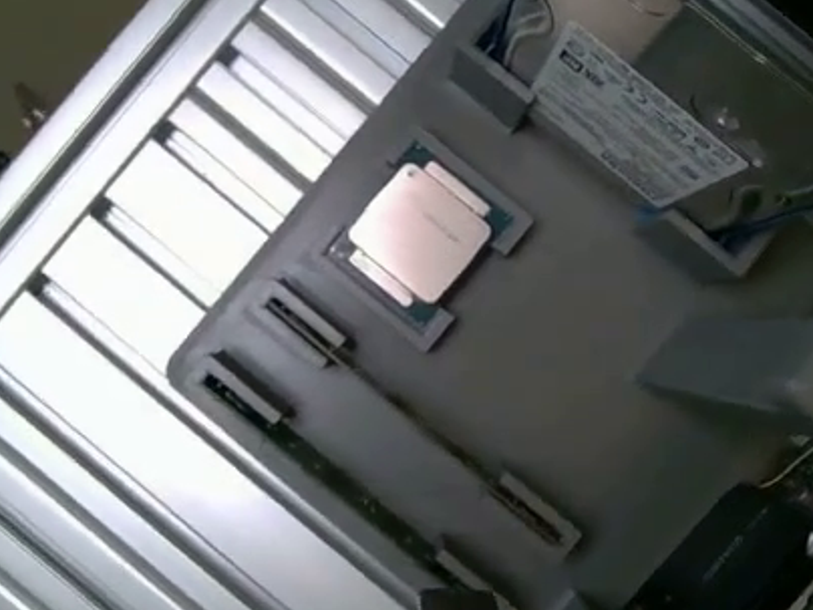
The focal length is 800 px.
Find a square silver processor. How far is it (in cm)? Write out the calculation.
Position in the image: (421, 230)
Edge pixels: (377, 283), (462, 184)
Apparent size = √((462 - 377)² + (283 - 184)²) = 130 px
Physical size ≈ 4.9 cm
Distance from the camera = focal length × physical size / apparent size = 800 × 4.9 / 130 = 30.2 cm
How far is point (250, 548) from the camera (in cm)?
31.5
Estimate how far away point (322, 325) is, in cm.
28.4
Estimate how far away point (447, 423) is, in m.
0.31
